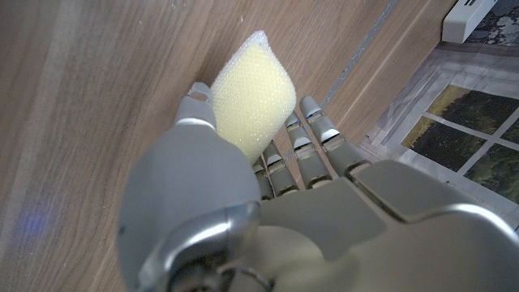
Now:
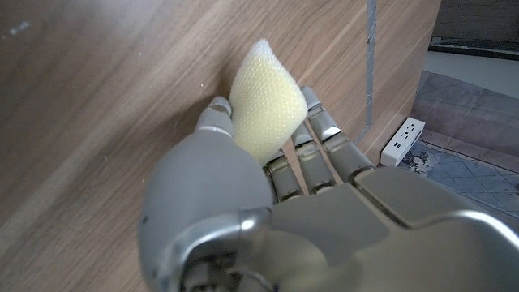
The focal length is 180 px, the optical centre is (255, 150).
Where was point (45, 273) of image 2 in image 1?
[72, 76]
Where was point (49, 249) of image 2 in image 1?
[63, 51]
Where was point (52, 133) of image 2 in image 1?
out of view
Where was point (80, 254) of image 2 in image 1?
[90, 63]
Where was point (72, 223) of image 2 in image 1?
[69, 25]
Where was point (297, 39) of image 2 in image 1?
out of view
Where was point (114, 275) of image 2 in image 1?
[128, 95]
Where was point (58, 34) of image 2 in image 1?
out of view
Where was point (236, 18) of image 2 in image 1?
out of view
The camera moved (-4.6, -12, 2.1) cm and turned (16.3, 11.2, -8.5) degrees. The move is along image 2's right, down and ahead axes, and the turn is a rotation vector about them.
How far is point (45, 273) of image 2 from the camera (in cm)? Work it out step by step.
In image 1: (72, 76)
Lens distortion: small, but non-square pixels can throw off triangulation
Depth ≈ 12.2 cm
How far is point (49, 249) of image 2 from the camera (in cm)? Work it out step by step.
In image 1: (63, 51)
Lens distortion: small, but non-square pixels can throw off triangulation
Depth ≈ 11.7 cm
